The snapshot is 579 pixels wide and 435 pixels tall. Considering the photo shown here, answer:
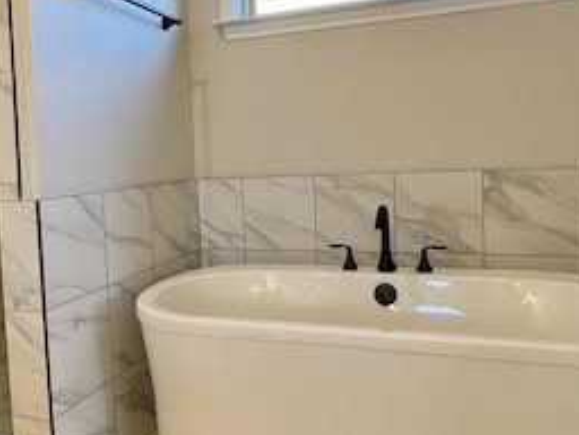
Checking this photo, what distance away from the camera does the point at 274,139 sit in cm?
231

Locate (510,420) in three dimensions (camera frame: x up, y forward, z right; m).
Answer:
(-0.45, 1.38, 0.47)

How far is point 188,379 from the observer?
1.56 metres

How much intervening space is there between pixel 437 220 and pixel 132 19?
4.32 feet

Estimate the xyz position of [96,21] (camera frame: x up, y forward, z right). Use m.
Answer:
(0.62, 1.70, -0.62)

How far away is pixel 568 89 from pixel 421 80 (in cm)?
47

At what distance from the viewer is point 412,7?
6.96 feet

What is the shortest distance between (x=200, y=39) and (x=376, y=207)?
0.99 metres

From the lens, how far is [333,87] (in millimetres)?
2232

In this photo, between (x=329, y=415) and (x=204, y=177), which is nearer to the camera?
(x=329, y=415)

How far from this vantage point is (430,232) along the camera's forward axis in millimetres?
2201

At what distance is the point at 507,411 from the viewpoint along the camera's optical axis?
137 centimetres

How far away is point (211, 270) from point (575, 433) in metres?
1.18

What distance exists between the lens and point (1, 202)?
4.89 feet

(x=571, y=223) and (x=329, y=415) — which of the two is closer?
(x=329, y=415)

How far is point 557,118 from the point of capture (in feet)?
6.83

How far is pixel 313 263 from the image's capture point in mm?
2301

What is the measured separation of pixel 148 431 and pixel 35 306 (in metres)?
0.80

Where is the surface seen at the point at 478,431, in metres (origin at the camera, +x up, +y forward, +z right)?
(-0.48, 1.40, 0.41)

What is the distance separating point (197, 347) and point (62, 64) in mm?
884
